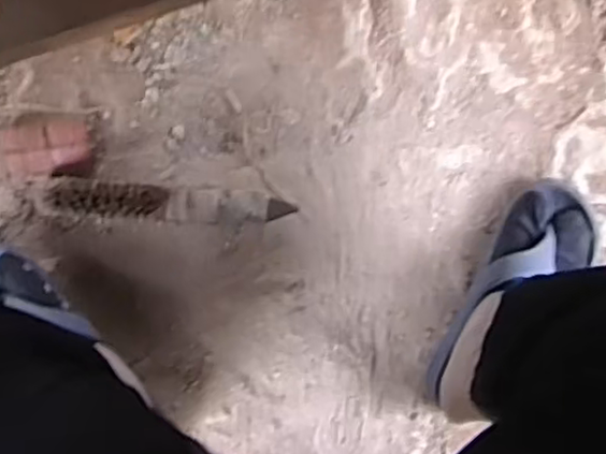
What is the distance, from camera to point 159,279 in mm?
689

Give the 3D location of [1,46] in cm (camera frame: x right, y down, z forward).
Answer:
(-18.6, -11.2, 44.4)

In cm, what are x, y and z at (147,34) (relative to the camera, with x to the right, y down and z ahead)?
(-14.6, -18.1, 68.1)

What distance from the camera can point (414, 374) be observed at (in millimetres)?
743

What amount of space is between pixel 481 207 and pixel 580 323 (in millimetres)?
264

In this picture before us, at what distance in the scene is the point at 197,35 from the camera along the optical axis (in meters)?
0.69

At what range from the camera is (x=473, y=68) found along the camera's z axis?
72.4cm

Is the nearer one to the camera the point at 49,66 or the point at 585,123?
the point at 49,66

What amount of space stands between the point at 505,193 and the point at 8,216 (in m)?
0.49

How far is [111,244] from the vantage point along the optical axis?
67.9cm

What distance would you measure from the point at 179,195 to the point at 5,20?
259 mm

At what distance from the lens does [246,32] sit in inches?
27.30

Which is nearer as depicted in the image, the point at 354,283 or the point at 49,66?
the point at 49,66

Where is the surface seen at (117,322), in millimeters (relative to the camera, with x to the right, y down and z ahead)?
(-178, 92, 690)

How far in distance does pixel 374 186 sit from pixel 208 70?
198 millimetres

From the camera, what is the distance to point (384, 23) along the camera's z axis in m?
0.70

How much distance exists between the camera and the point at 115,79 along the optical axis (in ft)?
2.20

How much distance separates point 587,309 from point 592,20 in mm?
407

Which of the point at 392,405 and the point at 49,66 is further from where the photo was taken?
the point at 392,405

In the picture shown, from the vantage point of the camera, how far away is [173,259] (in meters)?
0.69

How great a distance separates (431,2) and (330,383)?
1.275 feet
